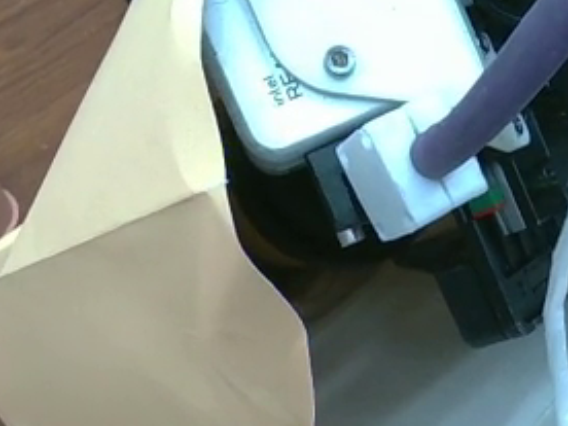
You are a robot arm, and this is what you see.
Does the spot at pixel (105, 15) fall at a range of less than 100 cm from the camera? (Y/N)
Y.
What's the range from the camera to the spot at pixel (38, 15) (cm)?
Looks like 54.9 cm.
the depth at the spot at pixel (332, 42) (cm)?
14.5 cm or so.
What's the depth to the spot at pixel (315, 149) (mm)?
I'd estimate 148 mm.
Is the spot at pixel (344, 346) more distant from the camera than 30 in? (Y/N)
N.
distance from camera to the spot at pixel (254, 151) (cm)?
I'd say 14.7 cm.
